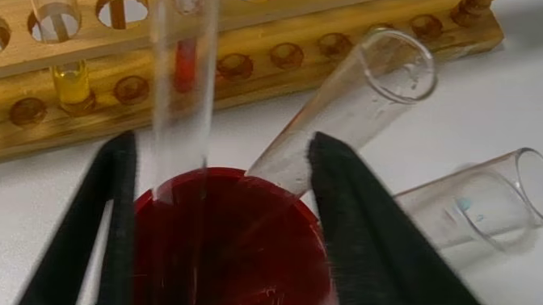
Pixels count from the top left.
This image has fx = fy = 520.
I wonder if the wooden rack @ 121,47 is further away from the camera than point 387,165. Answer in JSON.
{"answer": false}
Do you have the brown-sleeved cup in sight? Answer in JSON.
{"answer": false}
